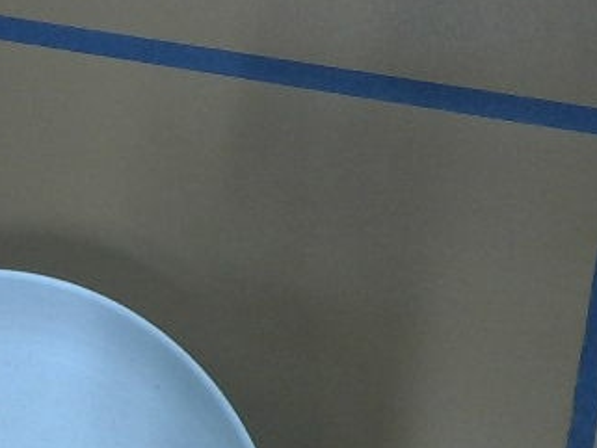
What's the depth of pixel (71, 10) in this frame?
~34.5 cm
Quick one: depth of pixel (233, 92)?
~33.7 cm
80 cm: is pixel (462, 212) farther than that from the camera? Reply YES or NO.
NO
depth from camera for pixel (527, 23)
~32.3 cm
Depth to pixel (583, 201), please.
~32.0 cm
